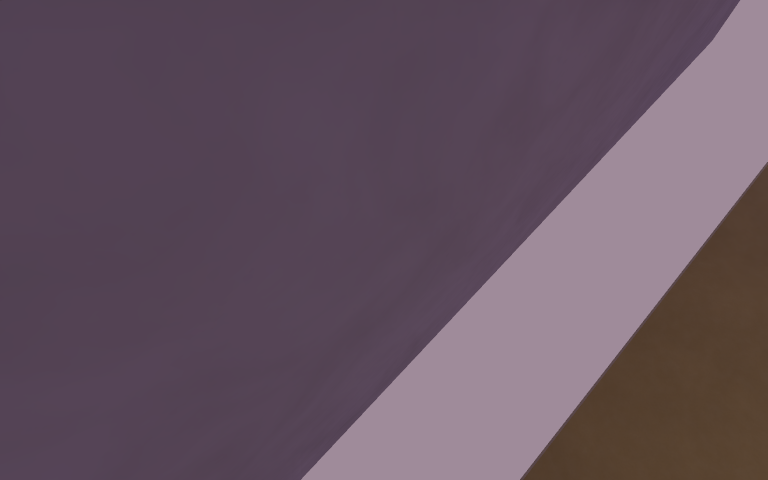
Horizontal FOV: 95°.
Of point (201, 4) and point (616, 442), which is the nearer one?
point (201, 4)

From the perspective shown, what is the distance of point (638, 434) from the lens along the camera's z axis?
151.2 cm

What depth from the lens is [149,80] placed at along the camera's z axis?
0.271m

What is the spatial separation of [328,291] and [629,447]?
1.600m

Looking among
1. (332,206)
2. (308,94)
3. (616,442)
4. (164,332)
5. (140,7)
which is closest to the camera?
(140,7)

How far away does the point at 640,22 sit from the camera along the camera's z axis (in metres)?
1.042

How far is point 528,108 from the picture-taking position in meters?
0.839

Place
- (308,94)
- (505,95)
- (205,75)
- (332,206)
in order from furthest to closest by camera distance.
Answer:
(505,95) → (332,206) → (308,94) → (205,75)

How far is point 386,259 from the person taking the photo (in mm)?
792

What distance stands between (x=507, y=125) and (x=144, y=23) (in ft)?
2.395

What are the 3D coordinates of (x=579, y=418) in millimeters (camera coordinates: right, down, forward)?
(865, 790, 1572)

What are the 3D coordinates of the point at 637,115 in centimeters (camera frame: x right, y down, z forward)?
(149.4, -73.4, 209.2)

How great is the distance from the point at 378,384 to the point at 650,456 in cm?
116.3

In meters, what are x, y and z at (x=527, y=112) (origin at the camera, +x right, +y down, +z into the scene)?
(0.343, -0.305, 0.850)

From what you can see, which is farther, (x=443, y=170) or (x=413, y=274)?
(x=413, y=274)

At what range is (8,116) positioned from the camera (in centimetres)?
22.8

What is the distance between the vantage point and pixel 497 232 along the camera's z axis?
4.570ft

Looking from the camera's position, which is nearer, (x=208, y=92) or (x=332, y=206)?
(x=208, y=92)

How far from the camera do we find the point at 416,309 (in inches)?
48.81

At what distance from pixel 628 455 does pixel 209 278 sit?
6.011ft

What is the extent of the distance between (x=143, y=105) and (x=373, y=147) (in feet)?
0.965

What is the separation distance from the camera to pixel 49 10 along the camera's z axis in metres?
0.213

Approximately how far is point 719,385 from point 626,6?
63.91 inches
